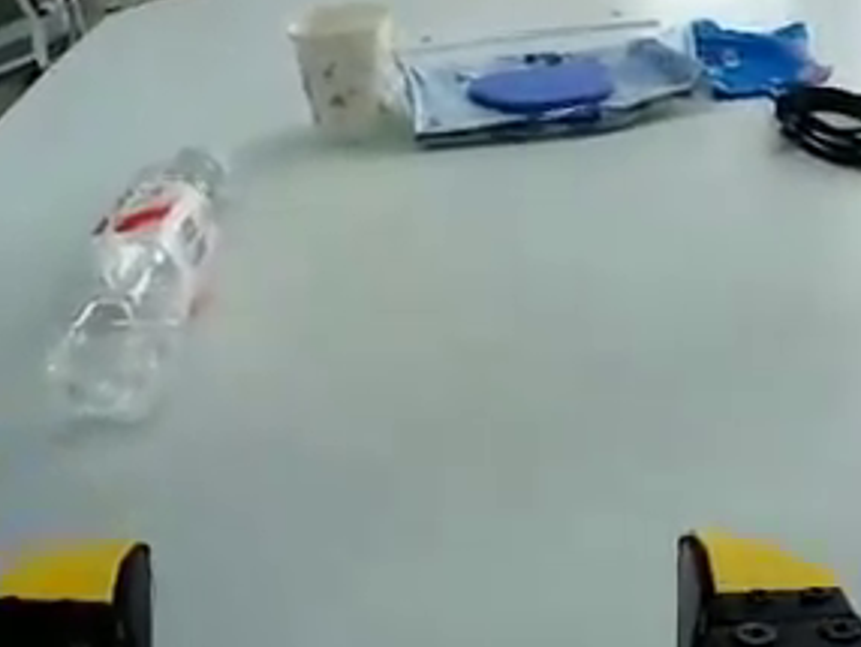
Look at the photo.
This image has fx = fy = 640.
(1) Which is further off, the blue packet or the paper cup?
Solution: the blue packet
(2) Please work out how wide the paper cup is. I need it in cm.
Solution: around 6.4 cm
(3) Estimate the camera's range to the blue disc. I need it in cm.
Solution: around 44.0 cm
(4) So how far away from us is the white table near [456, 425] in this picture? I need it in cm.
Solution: around 23.3 cm
